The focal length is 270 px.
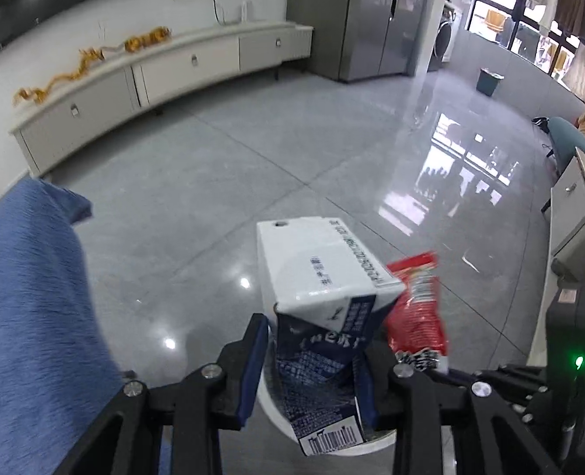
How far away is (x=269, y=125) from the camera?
3.765ft

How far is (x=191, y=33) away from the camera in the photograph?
3.599ft

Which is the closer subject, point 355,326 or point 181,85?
point 355,326

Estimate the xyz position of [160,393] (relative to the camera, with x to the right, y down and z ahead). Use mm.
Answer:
(-45, 50, 70)

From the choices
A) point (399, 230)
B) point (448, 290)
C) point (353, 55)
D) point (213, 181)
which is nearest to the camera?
point (448, 290)

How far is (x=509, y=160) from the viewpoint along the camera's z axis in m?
1.20

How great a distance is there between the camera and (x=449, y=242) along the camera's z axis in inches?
29.84

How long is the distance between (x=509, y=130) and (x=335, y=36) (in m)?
1.59

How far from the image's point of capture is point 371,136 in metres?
1.13

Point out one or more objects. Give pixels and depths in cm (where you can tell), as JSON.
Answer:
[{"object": "long cabinet", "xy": [145, 74], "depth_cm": 95.3}, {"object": "white-rimmed round bin", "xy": [276, 415], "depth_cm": 25.8}, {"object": "blue cloth", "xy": [23, 306]}]

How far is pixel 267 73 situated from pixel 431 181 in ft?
4.53

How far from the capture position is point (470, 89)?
7.063ft

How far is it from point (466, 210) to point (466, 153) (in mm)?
509

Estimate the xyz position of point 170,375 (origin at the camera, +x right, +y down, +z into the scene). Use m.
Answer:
(-0.279, 0.304, 0.502)

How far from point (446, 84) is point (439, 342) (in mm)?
2842

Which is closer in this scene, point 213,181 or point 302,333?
point 302,333

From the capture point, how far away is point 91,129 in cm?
90.4

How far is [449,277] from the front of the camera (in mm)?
676
